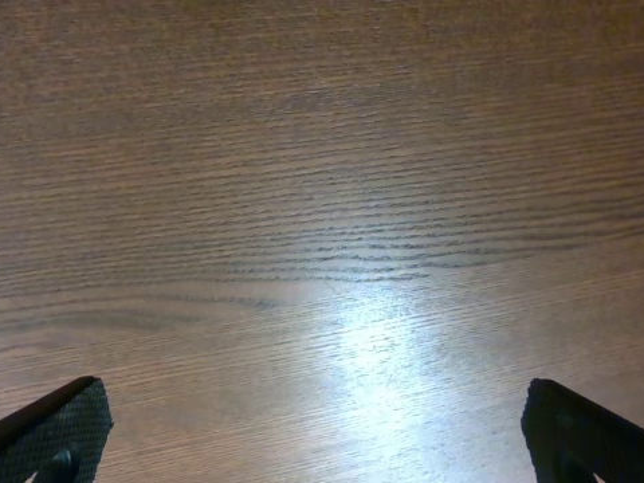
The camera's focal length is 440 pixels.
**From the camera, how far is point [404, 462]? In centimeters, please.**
26.8

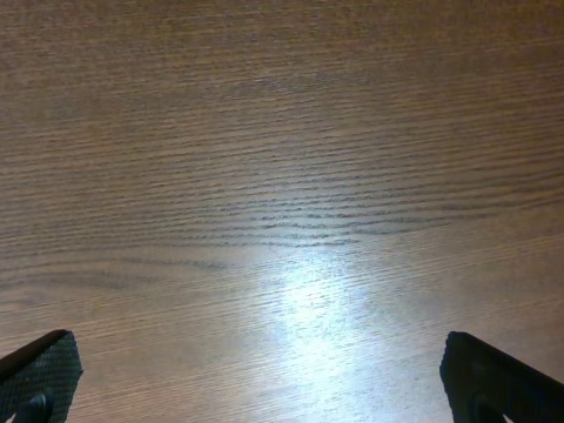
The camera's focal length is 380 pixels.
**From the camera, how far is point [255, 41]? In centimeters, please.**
16.3

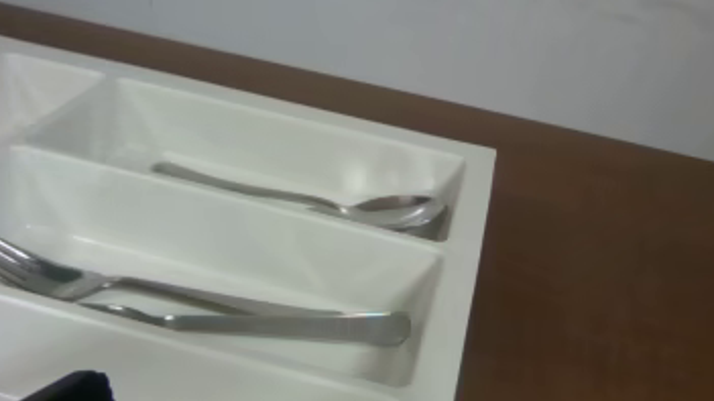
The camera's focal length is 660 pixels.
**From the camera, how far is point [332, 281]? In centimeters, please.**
36.2

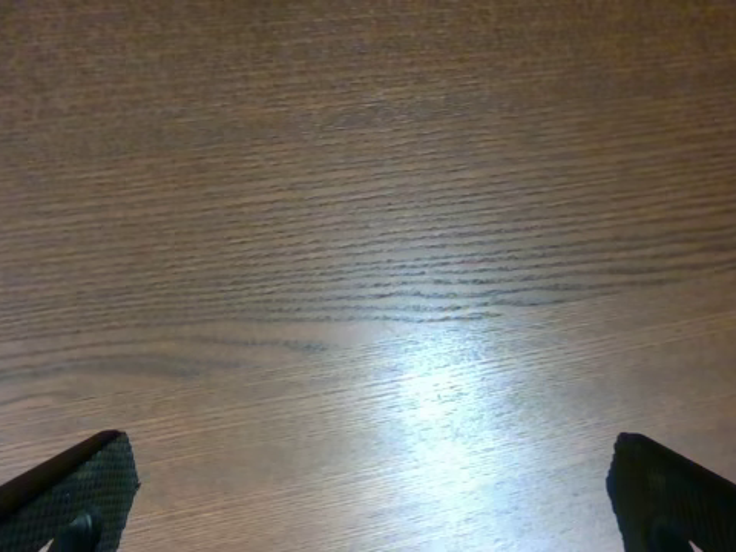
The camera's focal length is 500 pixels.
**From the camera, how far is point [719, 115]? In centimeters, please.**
20.0

